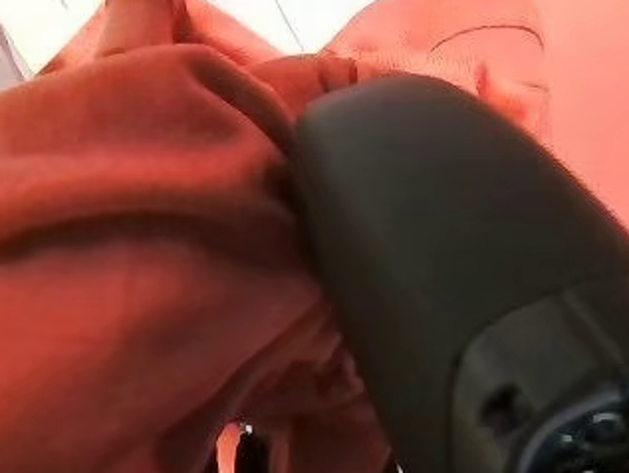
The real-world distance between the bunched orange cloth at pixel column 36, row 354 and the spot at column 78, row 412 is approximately 1 centimetre.
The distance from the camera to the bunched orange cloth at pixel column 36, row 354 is 9 centimetres.
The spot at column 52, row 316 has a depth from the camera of 9 centimetres.
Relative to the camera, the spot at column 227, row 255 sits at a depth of 9 centimetres.
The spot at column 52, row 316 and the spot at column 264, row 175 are 4 centimetres apart.
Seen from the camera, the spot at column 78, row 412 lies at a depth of 9 centimetres.
